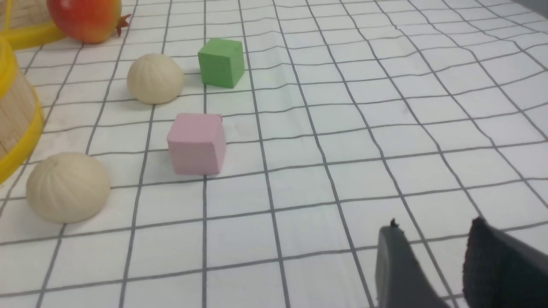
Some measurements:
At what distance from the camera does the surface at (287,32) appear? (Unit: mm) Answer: 479 millimetres
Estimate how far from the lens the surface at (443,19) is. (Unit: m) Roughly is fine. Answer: 0.49 metres
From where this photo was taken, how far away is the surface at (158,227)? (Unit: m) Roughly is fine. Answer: 0.27 metres
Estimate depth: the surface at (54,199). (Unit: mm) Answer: 252 millimetres
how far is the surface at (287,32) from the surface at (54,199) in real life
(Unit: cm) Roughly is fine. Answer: 33 centimetres
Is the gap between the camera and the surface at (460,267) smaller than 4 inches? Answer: no
